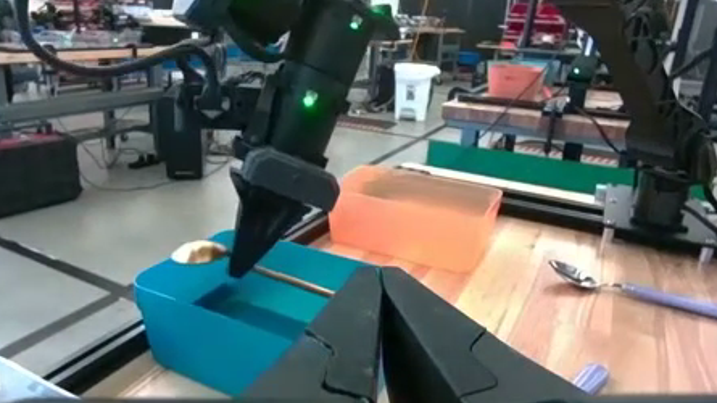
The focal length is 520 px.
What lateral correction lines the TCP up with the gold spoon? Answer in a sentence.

The lateral move that lines the hand up with the gold spoon is 12.3 cm left.

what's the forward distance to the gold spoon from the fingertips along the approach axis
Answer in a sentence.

Ignoring sideways offset, the gold spoon is ahead of the fingertips along the tool axis by 29.5 cm.

